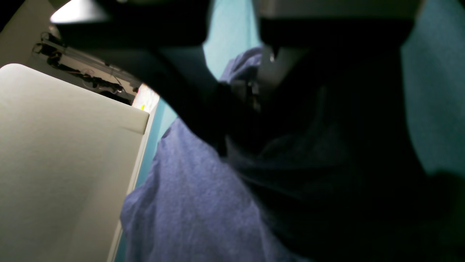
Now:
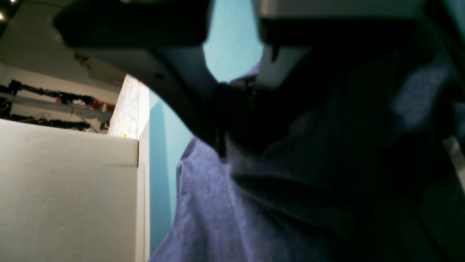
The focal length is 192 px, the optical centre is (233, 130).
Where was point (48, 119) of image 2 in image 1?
[91, 75]
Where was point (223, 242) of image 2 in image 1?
[162, 191]
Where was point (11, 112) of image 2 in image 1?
[60, 62]
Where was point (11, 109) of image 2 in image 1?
[60, 59]
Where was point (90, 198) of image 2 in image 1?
[104, 147]
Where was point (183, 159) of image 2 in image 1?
[162, 138]
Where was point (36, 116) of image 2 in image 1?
[82, 71]
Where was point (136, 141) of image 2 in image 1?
[147, 114]
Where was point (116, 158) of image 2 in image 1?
[129, 123]
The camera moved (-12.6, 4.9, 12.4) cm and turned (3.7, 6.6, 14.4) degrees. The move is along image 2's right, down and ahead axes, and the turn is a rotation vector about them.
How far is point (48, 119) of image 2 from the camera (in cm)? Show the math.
In image 1: (91, 75)
Lens distortion: small
Corrected for the turn = (91, 75) rotated by (-3.7, -6.6, -14.4) degrees = (47, 126)
Shift in y = 126 − 119 = 7 px, too small to triangulate
Estimated depth ≈ 126.7 cm
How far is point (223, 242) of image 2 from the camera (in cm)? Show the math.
In image 1: (162, 191)
Lens distortion: small
Corrected for the turn = (162, 191) rotated by (-3.7, -6.6, -14.4) degrees = (154, 228)
Shift in x = 154 − 223 = -69 px
Pixels from centre = 154 − 233 = -79 px
Depth = (focal length × move right − pixels from centre × move ahead) ÷ shift = (192 × (-12.6) − (-79) × 12.4) ÷ (-69) = (-2419.2 − (-979.6)) ÷ (-69) = -1439.6 ÷ (-69) = 20.9 cm
